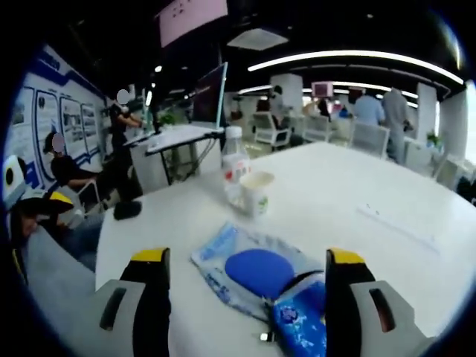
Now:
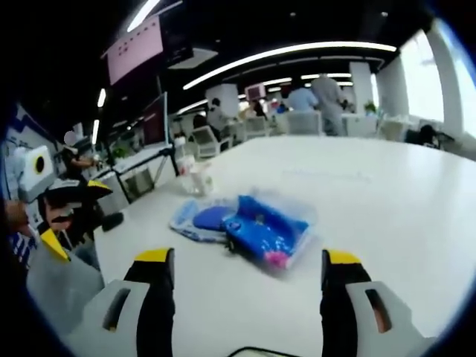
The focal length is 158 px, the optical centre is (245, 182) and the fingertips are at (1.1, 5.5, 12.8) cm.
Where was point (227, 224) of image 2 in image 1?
[279, 312]
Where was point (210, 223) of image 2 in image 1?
[249, 279]
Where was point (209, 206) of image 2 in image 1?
[255, 245]
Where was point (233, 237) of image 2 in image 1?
[280, 331]
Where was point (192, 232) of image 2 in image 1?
[220, 284]
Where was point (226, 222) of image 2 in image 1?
[278, 307]
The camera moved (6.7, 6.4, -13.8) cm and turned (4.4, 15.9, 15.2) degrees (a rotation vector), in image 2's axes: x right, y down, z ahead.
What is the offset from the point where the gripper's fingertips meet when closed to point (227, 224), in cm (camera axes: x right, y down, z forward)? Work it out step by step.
In image 1: (279, 312)
Lens distortion: too large to triangulate
Estimated depth ≈ 25.8 cm
Right of the camera ≈ -3.0 cm
Down from the camera ≈ 7.2 cm
Offset = (right, down, depth) − fingertips = (-3.0, 7.2, 25.8) − (1.1, 5.5, 12.8) = (-4.1, 1.7, 13.0) cm
Between the fingers? no
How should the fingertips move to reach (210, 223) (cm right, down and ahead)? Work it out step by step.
In image 1: (249, 279)
Lens distortion: too large to triangulate
Estimated depth ≈ 31.3 cm
Right of the camera ≈ -7.3 cm
Down from the camera ≈ 8.5 cm
Offset = (right, down, depth) − fingertips = (-7.3, 8.5, 31.3) − (1.1, 5.5, 12.8) = (-8.4, 3.0, 18.5) cm
Between the fingers? no
